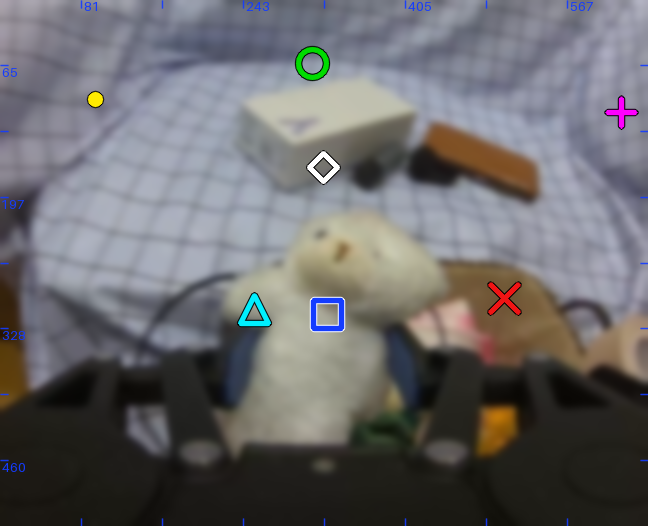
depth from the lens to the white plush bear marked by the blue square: 0.136m
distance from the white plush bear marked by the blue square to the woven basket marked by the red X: 0.256m
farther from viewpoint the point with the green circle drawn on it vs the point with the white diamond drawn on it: The point with the green circle drawn on it
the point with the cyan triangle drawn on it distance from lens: 0.139m
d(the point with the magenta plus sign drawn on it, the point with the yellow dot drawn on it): 0.665m
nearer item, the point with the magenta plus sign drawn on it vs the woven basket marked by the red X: The woven basket marked by the red X
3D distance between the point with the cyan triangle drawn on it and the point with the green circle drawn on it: 0.537m
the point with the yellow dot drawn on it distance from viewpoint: 0.386m
